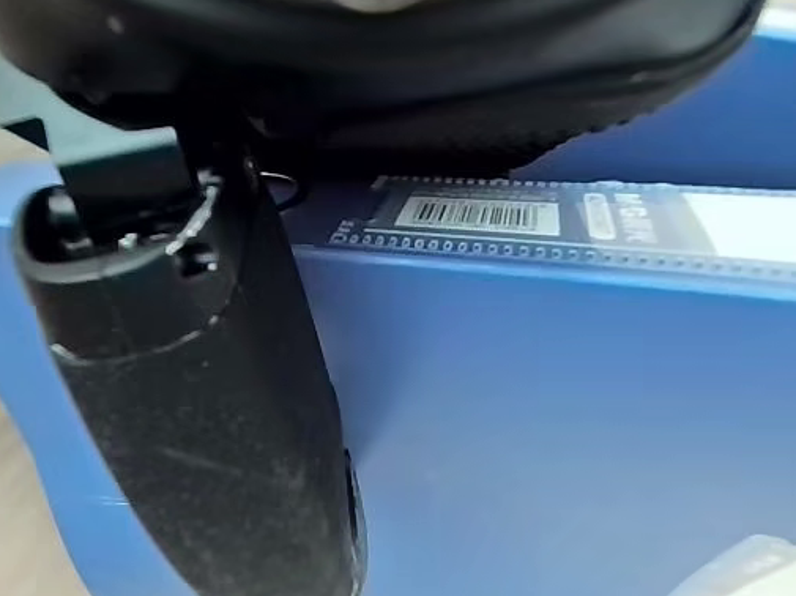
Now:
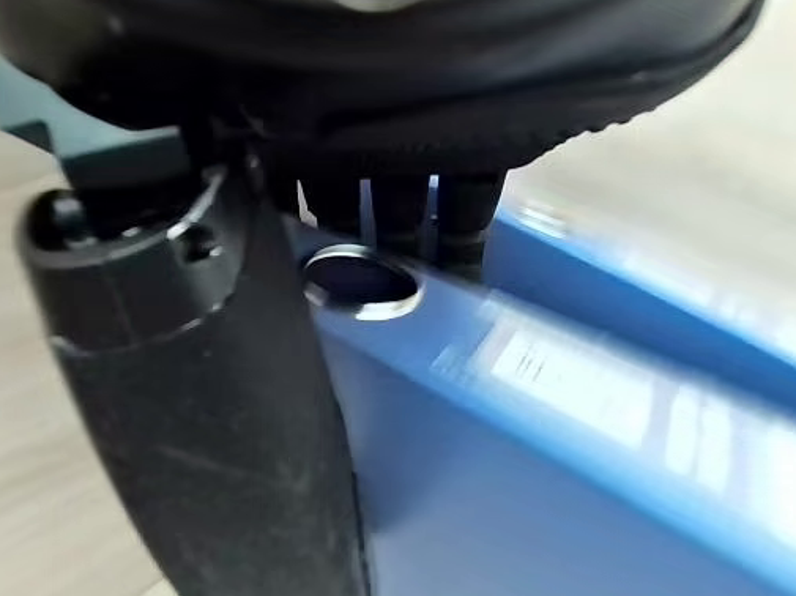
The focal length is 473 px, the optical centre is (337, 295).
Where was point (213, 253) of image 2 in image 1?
moved
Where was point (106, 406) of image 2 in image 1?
on the gripper
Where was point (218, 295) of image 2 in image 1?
moved
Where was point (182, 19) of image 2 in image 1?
on the gripper
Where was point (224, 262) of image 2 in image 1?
moved
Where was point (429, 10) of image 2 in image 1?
on the gripper
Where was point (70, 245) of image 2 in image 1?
on the gripper
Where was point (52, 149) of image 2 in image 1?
on the gripper
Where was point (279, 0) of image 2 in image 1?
on the gripper
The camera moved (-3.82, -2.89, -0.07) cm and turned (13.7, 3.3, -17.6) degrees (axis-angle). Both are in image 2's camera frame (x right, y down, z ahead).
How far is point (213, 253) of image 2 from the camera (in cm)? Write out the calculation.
In image 1: it moved, so can't triangulate
Depth by eye ≈ 5.6 cm
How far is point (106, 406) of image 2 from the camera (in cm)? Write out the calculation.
In image 1: it moves with the camera, so can't triangulate
Depth by eye ≈ 6.1 cm
